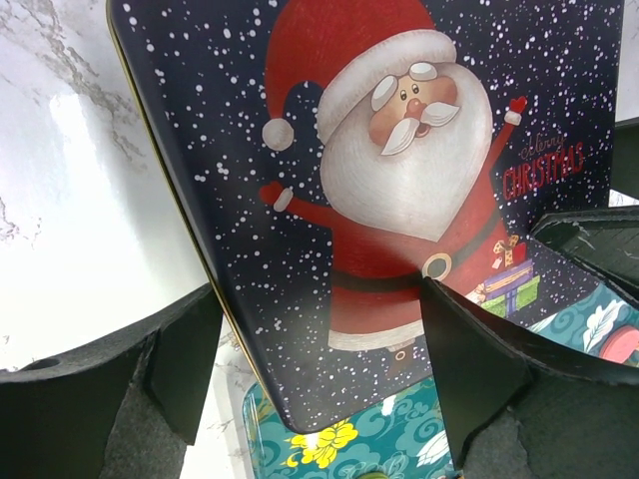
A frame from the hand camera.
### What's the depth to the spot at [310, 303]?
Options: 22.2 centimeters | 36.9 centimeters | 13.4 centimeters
13.4 centimeters

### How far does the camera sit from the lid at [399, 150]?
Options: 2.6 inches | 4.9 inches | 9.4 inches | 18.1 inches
4.9 inches

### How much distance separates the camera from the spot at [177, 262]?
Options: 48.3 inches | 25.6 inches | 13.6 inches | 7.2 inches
7.2 inches

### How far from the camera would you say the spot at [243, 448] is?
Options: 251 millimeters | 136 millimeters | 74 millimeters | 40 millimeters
251 millimeters

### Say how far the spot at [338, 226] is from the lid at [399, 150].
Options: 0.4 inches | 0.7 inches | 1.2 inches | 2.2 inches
1.2 inches

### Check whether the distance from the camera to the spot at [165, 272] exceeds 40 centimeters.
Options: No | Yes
No

